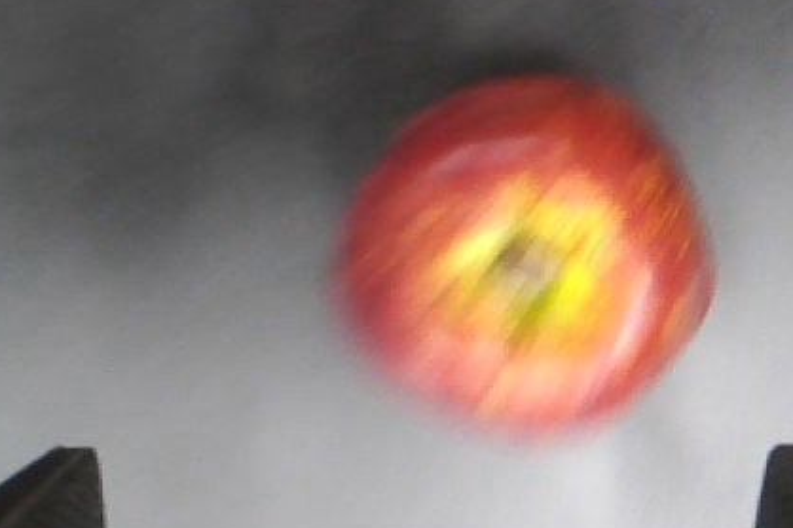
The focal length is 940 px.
Prompt: How far apart sideways are the gripper tips and the red apple at (528, 278), and in what direction (mm)? A rough figure will do. Number only. Use signs: + is right.
Response: 16

Prompt: How far away along the pointing direction is the red apple at (528, 278) from the gripper fingertips (mm)? A rough figure will do. Number only.
Response: 41

